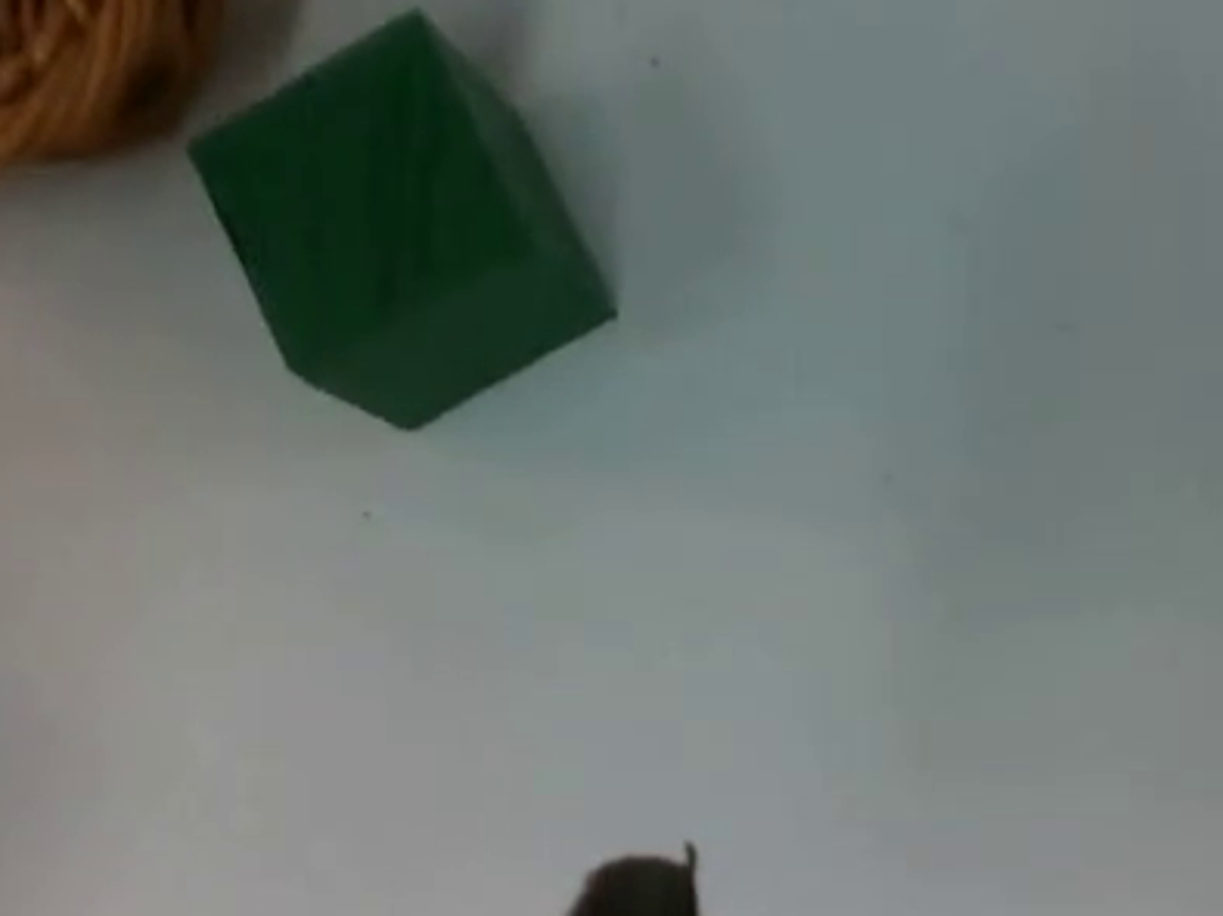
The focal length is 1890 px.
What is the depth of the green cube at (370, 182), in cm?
34.6
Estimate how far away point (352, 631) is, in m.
0.369
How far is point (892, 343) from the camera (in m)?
0.356
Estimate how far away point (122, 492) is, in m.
0.385
